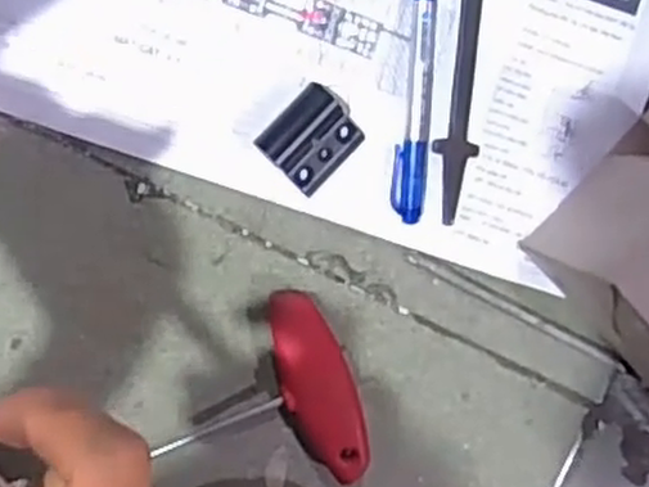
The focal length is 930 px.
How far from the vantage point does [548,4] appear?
449mm

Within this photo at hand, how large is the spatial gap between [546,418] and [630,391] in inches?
1.90

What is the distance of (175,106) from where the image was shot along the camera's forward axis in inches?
16.54

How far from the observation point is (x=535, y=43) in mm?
450

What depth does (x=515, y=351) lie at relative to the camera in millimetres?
479

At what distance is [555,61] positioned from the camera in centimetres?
45.1

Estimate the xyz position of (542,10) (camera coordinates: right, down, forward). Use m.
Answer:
(0.107, -0.114, 0.449)

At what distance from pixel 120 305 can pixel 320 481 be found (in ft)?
0.428

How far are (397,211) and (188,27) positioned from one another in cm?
13.1

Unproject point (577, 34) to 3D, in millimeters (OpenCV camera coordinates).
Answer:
(125, -103, 452)

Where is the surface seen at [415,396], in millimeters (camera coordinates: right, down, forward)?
(46, 75, 472)

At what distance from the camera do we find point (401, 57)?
0.436 meters

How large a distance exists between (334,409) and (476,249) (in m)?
0.103

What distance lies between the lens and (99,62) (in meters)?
0.408

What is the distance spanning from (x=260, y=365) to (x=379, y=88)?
14.5cm

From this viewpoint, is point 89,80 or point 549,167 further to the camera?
point 549,167

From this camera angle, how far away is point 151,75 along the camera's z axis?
0.415 metres

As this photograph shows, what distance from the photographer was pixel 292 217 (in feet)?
1.455

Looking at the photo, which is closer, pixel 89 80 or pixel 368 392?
pixel 89 80

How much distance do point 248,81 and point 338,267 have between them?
0.327 ft
